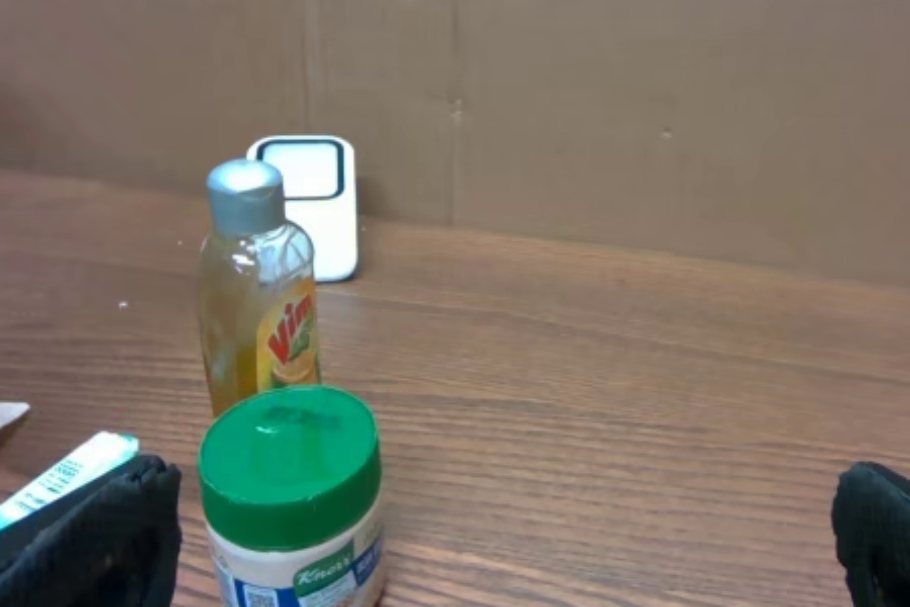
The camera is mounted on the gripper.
Q1. how much distance between gripper fingers and the ribbed green screw lid
A1. Close to 6.6 inches.

